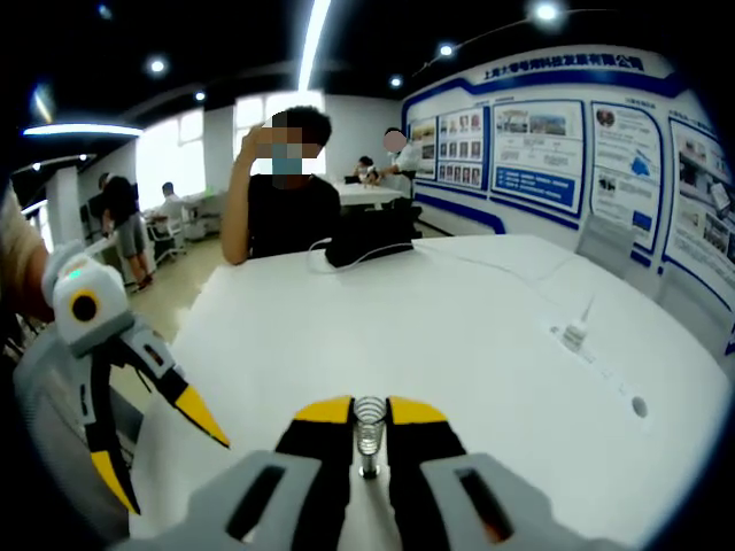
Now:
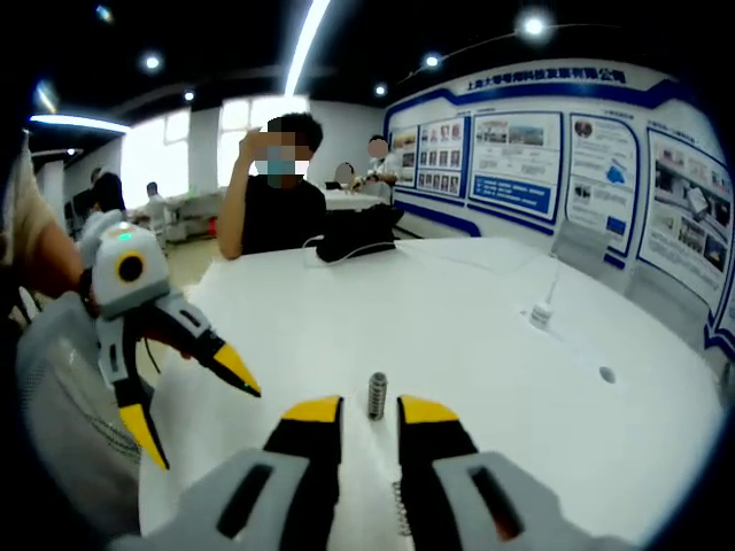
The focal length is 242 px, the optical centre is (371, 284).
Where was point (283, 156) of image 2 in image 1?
[289, 154]
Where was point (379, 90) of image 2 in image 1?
[394, 82]
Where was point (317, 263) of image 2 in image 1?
[325, 268]
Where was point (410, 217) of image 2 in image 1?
[432, 210]
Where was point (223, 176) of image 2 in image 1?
hidden
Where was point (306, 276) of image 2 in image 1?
[313, 281]
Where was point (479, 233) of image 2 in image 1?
[503, 228]
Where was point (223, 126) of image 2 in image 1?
[237, 124]
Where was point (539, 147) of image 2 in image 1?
[561, 137]
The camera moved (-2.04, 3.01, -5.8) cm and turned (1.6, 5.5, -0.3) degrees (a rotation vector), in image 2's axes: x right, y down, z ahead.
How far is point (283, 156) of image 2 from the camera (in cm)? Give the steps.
In image 1: (289, 154)
Lens distortion: too large to triangulate
Depth by eye ≈ 53.7 cm
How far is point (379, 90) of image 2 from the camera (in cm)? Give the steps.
In image 1: (394, 82)
Lens distortion: too large to triangulate
Depth by eye ≈ 323.5 cm
